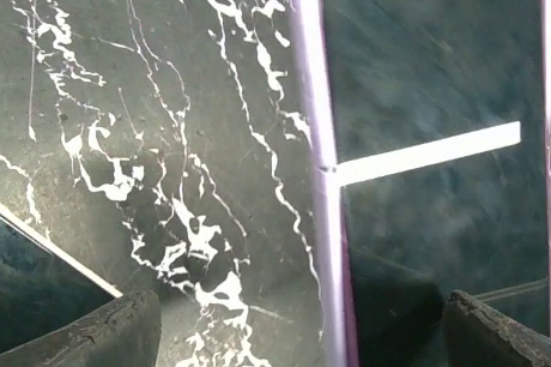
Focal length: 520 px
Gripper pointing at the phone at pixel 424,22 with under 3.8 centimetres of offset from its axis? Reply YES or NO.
NO.
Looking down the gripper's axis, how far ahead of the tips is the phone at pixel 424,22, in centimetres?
4.5
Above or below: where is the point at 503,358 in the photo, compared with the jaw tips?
Below.
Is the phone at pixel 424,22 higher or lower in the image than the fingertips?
Higher.
